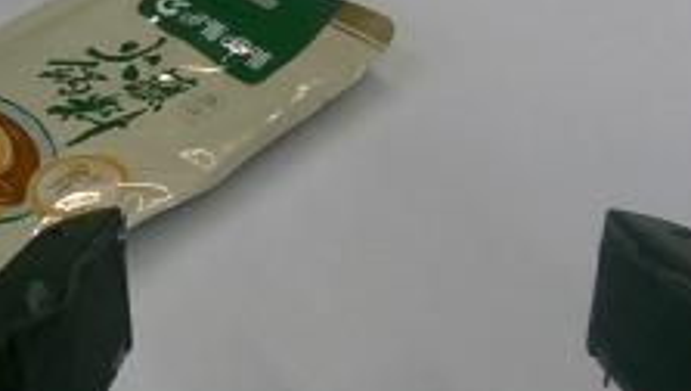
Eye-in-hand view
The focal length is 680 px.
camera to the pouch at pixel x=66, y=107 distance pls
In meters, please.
~0.219 m
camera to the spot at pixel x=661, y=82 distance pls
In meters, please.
~0.255 m
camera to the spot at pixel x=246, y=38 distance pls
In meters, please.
~0.248 m
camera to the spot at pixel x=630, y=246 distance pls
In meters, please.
~0.088 m
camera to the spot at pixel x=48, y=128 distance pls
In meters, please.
~0.210 m
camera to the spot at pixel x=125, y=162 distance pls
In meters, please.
~0.203 m
